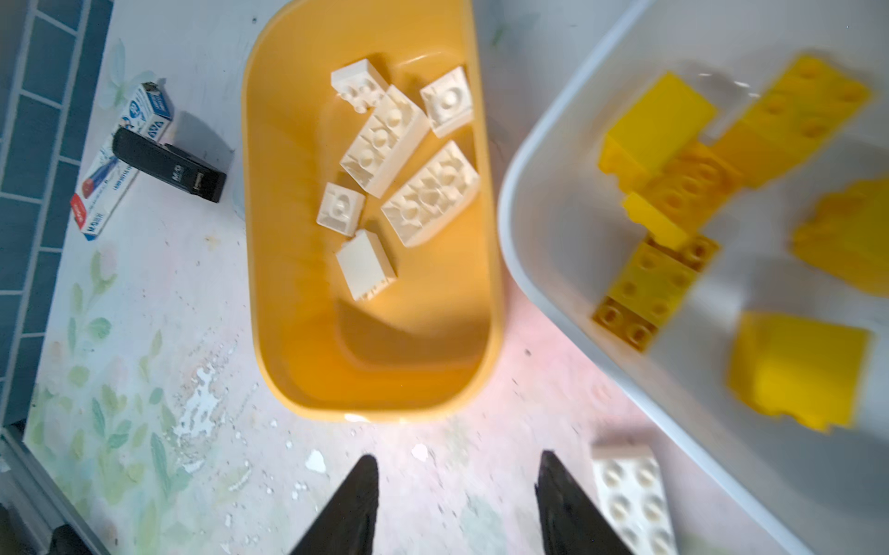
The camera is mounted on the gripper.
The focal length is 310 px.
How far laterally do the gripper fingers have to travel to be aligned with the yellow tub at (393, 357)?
Left 1.6 inches

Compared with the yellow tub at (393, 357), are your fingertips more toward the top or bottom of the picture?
Bottom

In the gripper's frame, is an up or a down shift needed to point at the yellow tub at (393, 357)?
Down

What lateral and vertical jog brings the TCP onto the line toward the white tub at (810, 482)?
Right 7.1 inches and down 2.5 inches

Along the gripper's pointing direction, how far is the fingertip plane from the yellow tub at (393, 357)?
5.1 inches

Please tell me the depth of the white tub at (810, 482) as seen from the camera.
6.1 inches

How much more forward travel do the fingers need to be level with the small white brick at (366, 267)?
6.0 inches

